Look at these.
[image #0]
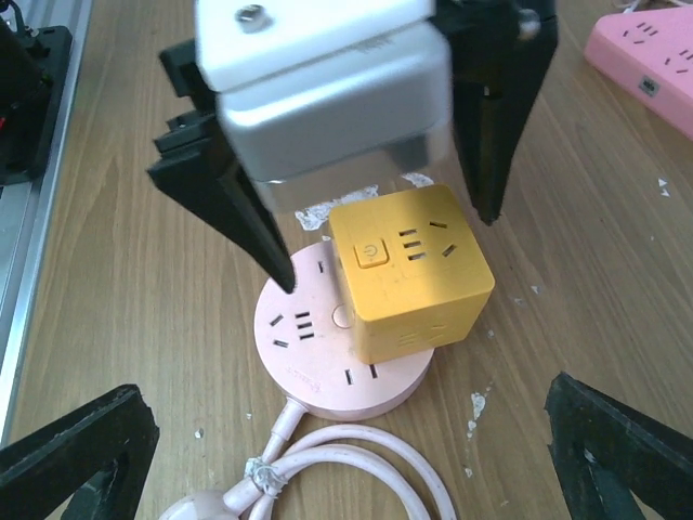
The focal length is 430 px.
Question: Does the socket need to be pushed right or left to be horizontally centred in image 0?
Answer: left

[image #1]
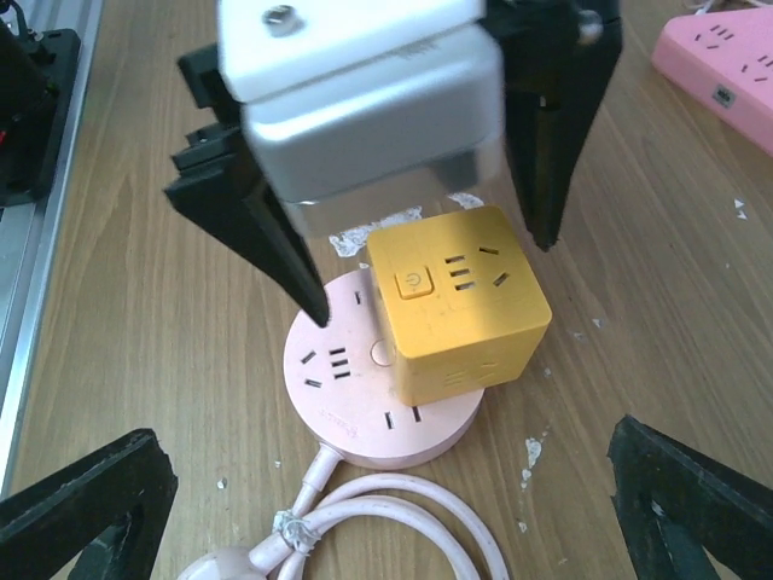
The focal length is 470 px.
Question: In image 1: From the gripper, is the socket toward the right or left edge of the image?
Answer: right

